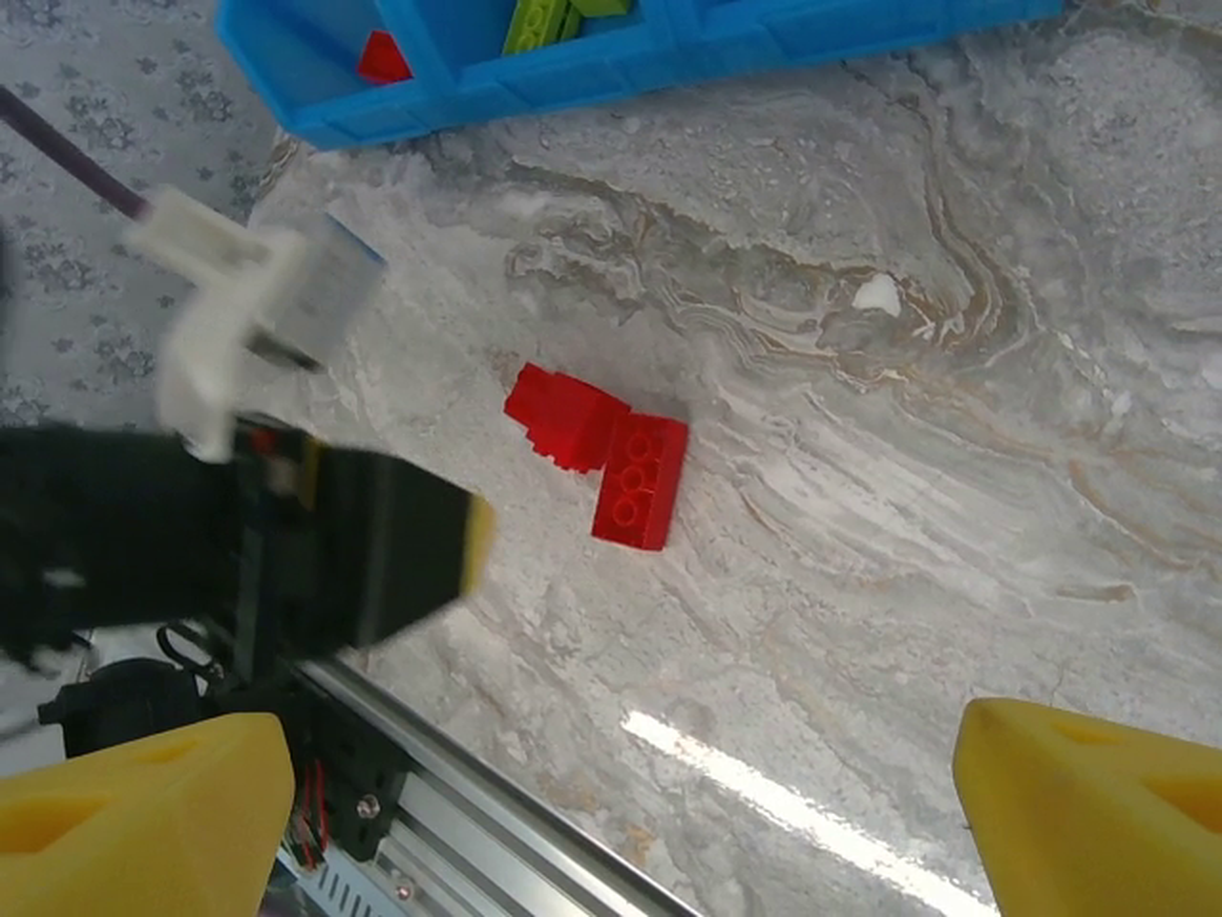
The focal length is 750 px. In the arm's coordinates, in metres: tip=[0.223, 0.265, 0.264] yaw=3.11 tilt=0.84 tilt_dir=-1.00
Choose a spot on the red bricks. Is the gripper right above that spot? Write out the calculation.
Red bricks: pixel (640, 478)
Spot straight below the gripper: (951, 659)
Gap right in the image ≈ -0.127 m
Gap up in the image ≈ 0.085 m
Image right, in the arm's axes = (cos(yaw), sin(yaw)) = (cos(3.11), sin(3.11)) = (-1.000, 0.032)
Image up, in the arm's axes = (-sin(yaw), cos(yaw)) = (-0.032, -1.000)
Move = gap right × image right + gap up × image up = -0.127 × (-1.000, 0.032) + 0.085 × (-0.032, -1.000) = (0.124, -0.089) m
New position = tip + move = (0.223, 0.265) + (0.124, -0.089) = (0.347, 0.176) m
Length of the move = √(0.124² + (-0.089)²) = 0.153 m
Lined up (within 0.02 m)? 0.153 ≥ 0.02, so no
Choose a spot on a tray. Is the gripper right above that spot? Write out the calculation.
Tray: pixel (764, 48)
Spot straight below the gripper: (951, 659)
Gap right in the image ≈ -0.041 m
Gap up in the image ≈ 0.270 m
Image right, in the arm's axes = (cos(yaw), sin(yaw)) = (cos(3.11), sin(3.11)) = (-1.000, 0.032)
Image up, in the arm's axes = (-sin(yaw), cos(yaw)) = (-0.032, -1.000)
Move = gap right × image right + gap up × image up = -0.041 × (-1.000, 0.032) + 0.270 × (-0.032, -1.000) = (0.032, -0.271) m
New position = tip + move = (0.223, 0.265) + (0.032, -0.271) = (0.255, -0.006) m
Length of the move = √(0.032² + (-0.271)²) = 0.273 m
Lined up (within 0.02 m)? 0.273 ≥ 0.02, so no
